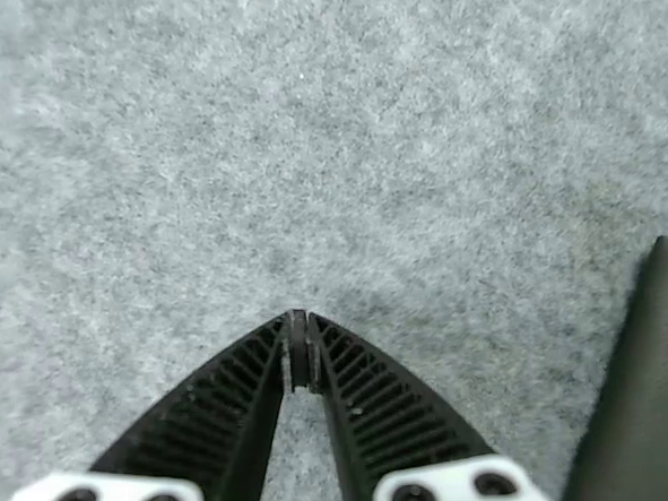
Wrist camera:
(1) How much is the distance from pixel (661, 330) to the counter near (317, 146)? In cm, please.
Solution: 10.8
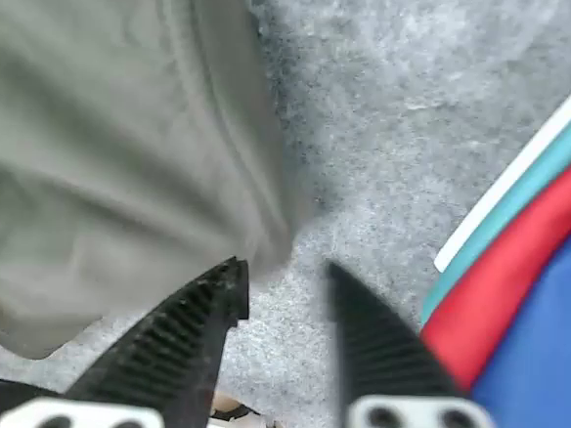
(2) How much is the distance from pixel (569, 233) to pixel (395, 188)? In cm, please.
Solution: 6.2
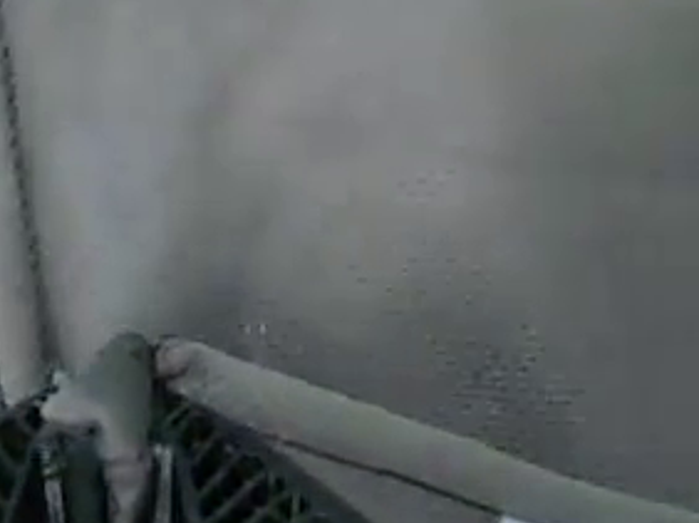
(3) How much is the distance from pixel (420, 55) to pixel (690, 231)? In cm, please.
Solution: 3.7
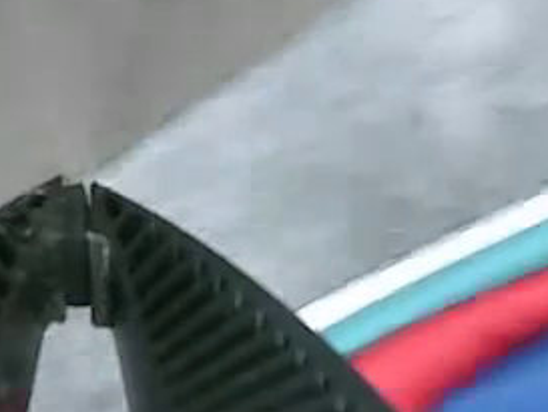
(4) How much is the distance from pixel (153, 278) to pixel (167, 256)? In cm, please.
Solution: 0.4
